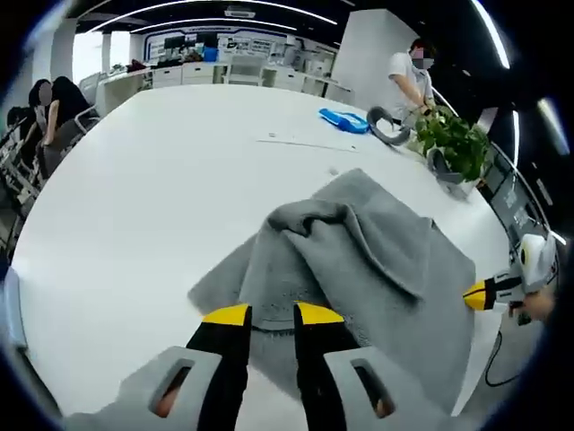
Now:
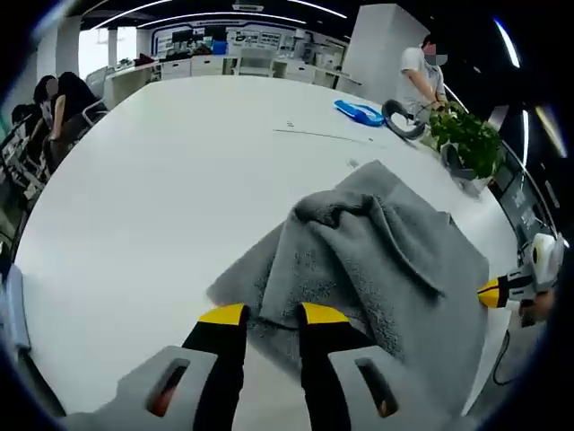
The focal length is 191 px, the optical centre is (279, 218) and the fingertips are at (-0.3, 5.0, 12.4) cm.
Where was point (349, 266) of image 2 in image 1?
[319, 273]
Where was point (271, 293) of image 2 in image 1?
[245, 298]
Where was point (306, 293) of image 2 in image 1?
[278, 298]
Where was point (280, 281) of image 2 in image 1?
[253, 287]
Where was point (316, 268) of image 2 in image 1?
[288, 274]
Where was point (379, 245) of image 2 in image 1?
[354, 252]
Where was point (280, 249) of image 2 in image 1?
[254, 256]
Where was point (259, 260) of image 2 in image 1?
[236, 266]
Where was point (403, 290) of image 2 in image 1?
[378, 296]
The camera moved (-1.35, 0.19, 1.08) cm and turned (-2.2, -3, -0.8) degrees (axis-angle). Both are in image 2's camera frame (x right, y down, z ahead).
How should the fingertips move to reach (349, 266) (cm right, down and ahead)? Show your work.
Match in image 1: (319, 273)
Lens distortion: too large to triangulate
Estimated depth ≈ 13.5 cm
Right of the camera ≈ 5.3 cm
Down from the camera ≈ 3.6 cm
Offset = (right, down, depth) - fingertips = (5.3, 3.6, 13.5) - (-0.3, 5.0, 12.4) = (5.6, -1.4, 1.1) cm
Between the fingers? no
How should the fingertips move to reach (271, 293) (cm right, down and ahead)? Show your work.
Match in image 1: (245, 298)
Lens distortion: too large to triangulate
Estimated depth ≈ 12.5 cm
Right of the camera ≈ -0.6 cm
Down from the camera ≈ 5.2 cm
Offset = (right, down, depth) - fingertips = (-0.6, 5.2, 12.5) - (-0.3, 5.0, 12.4) = (-0.3, 0.2, 0.1) cm
Between the fingers? yes
